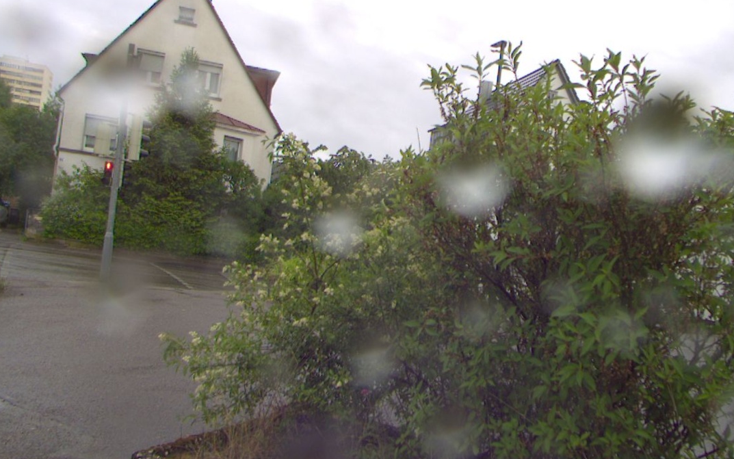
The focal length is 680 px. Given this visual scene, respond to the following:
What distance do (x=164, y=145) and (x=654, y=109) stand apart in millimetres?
24283

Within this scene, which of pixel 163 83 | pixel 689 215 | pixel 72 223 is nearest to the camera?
pixel 689 215

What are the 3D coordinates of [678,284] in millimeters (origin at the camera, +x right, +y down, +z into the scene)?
(919, 157, 1946)

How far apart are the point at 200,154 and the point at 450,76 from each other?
78.7 feet

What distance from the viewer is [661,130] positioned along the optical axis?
81.9 inches

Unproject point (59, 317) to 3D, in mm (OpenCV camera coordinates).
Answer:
(-3505, 979, 7890)

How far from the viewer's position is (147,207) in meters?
24.6

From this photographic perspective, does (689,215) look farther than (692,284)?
No

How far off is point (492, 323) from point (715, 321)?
0.81 metres

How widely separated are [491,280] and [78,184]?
27147 mm

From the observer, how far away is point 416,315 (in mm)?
2747

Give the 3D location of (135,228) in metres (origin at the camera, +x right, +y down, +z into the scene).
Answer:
(-8.15, -0.02, 24.32)

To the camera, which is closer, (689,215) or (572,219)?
(689,215)

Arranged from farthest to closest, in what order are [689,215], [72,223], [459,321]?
[72,223] → [459,321] → [689,215]

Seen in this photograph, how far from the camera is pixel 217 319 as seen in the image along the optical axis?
9257mm

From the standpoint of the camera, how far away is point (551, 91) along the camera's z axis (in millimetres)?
2502

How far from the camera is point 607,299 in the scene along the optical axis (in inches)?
77.6

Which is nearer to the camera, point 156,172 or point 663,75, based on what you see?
point 663,75

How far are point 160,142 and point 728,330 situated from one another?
24321 millimetres

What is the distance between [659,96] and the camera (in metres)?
2.07

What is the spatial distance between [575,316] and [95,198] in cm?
2488

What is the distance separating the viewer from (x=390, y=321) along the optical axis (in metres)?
3.18

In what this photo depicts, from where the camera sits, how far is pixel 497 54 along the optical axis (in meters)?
2.41
